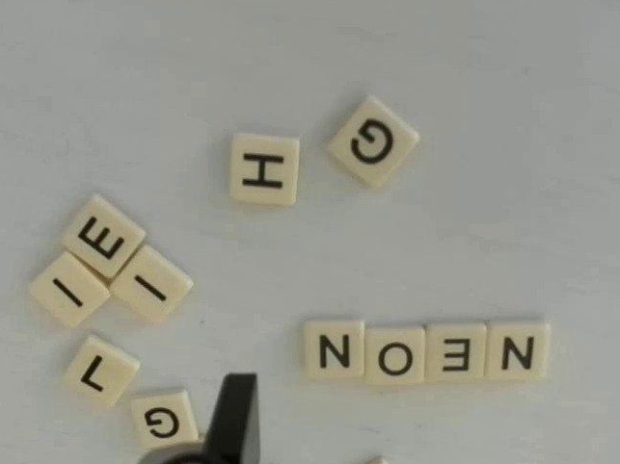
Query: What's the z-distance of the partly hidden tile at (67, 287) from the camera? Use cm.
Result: 21 cm.
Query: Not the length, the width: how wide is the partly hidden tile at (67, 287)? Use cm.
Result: 2 cm.
